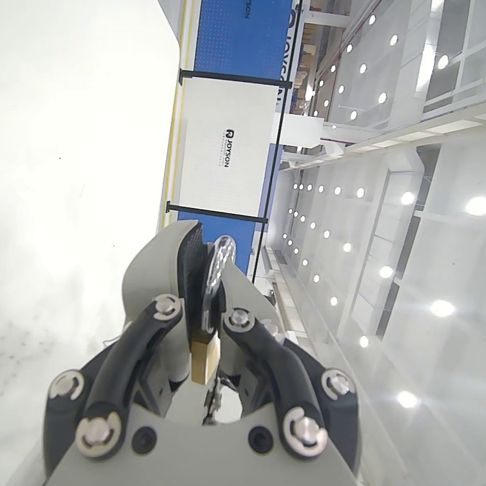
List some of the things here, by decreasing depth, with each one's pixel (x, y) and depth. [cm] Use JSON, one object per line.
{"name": "blue barrier panel", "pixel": [242, 231], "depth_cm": 299.9}
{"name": "white barrier panel", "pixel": [227, 124], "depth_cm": 264.7}
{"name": "yellow wooden block", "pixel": [205, 357], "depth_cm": 11.3}

